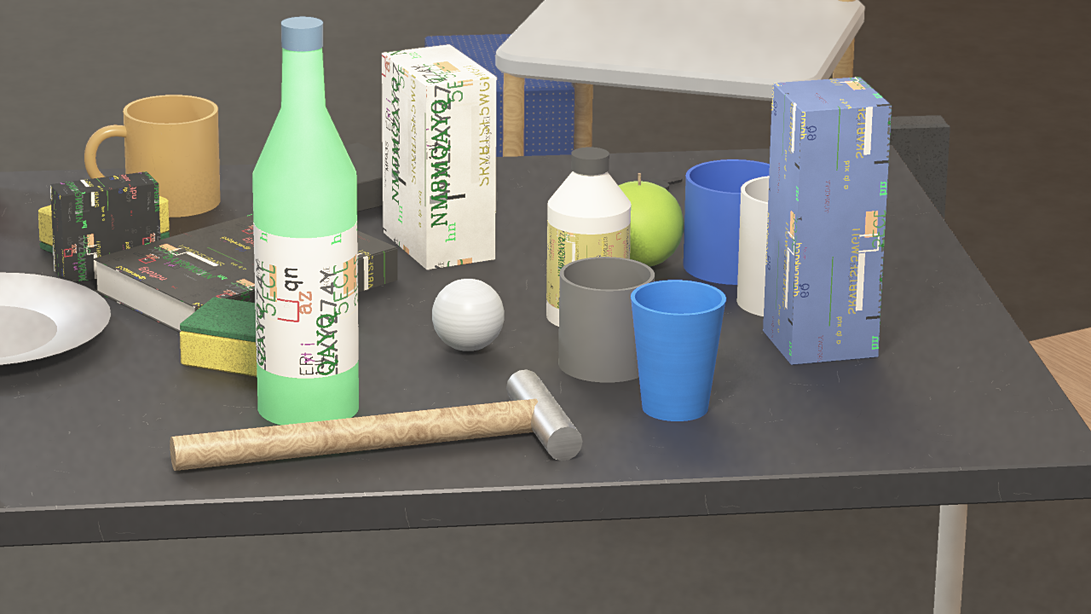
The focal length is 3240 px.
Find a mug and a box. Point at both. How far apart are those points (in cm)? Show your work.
Mug: at (599, 318), depth ≈ 247.1 cm
Box: at (826, 219), depth ≈ 248.7 cm
Gap across the image ≈ 19.0 cm
Depth gap = 248.7 - 247.1 = 1.6 cm
Total distance = √(gap across the image² + depth gap²) = √(19.0² + 1.6²) = 19.1 cm
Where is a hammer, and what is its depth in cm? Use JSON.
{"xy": [390, 431], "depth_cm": 235.6}
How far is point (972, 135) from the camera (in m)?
5.45
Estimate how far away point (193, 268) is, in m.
2.63
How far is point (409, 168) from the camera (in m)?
2.71
